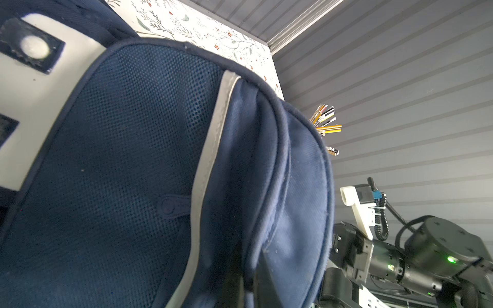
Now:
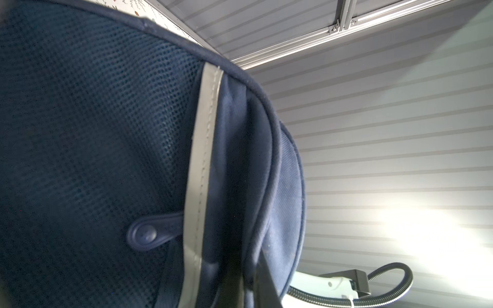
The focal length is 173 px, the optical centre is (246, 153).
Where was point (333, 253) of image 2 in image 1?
hidden
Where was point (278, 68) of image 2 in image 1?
[325, 27]
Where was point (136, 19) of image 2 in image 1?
moved
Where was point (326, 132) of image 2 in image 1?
[409, 82]
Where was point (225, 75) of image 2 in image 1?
moved
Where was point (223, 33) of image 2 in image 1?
[255, 10]
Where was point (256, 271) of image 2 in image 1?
on the gripper
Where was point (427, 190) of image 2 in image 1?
out of view
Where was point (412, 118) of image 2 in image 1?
out of view
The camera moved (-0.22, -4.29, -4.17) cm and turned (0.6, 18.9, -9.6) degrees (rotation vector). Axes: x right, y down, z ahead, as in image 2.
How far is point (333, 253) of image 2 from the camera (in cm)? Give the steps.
Match in image 1: hidden, so can't triangulate
Depth by eye ≈ 70.5 cm
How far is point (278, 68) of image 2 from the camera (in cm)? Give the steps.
Match in image 1: (325, 27)
Lens distortion: small, but non-square pixels can throw off triangulation
Depth by eye ≈ 73.0 cm
